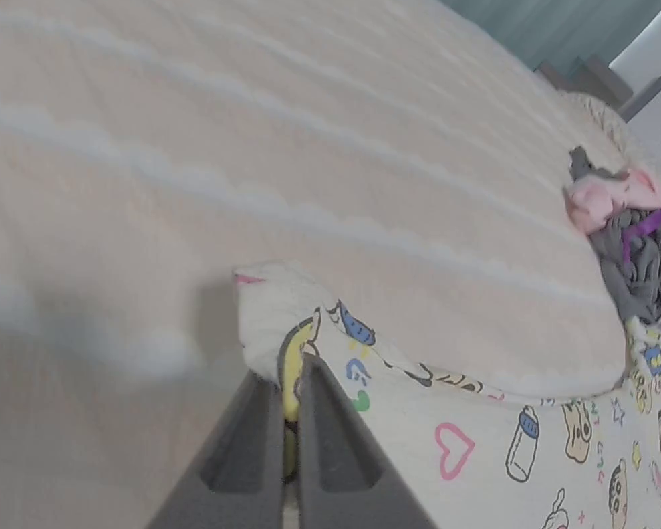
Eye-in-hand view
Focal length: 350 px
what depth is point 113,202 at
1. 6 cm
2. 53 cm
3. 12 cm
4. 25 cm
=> 3
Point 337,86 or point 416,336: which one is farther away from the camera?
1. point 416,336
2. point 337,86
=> 2
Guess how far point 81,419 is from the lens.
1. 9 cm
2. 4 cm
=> 1
